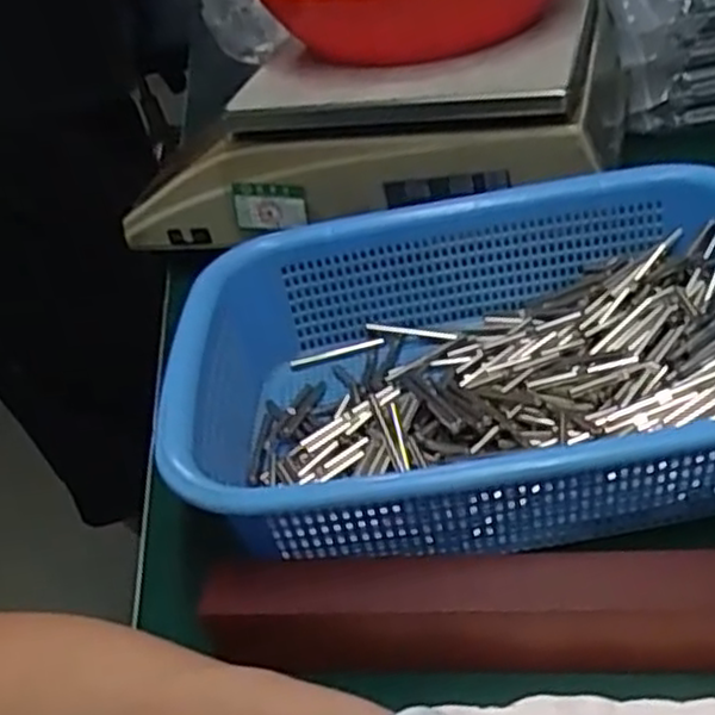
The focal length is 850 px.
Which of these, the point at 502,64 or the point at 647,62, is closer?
the point at 502,64

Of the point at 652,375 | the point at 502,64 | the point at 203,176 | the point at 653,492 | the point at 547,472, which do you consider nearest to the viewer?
the point at 547,472

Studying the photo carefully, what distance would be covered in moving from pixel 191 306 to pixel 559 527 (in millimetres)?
231

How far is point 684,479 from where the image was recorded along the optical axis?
0.318 metres

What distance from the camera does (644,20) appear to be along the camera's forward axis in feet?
1.941

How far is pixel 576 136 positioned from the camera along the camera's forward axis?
18.32 inches

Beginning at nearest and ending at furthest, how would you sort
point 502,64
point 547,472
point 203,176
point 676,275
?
1. point 547,472
2. point 676,275
3. point 502,64
4. point 203,176

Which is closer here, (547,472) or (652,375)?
(547,472)

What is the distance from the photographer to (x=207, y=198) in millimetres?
551

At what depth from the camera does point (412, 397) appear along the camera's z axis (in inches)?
16.05

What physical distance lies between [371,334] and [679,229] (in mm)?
175

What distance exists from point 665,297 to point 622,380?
0.058 meters

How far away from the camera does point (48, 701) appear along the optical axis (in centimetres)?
27.6

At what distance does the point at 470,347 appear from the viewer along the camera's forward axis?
45.7 cm

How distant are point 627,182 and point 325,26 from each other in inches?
7.77

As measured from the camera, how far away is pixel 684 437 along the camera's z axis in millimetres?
285

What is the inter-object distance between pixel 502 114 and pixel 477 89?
19mm

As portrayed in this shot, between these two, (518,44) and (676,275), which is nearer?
(676,275)

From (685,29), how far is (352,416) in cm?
38.6

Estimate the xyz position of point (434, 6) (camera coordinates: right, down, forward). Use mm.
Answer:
(43, -193, 482)

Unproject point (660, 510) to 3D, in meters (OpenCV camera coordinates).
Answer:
(0.122, 0.061, 0.329)

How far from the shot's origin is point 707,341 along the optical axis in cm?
38.0

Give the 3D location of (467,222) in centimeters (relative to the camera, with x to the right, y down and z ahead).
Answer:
(5.9, -7.2, 45.4)
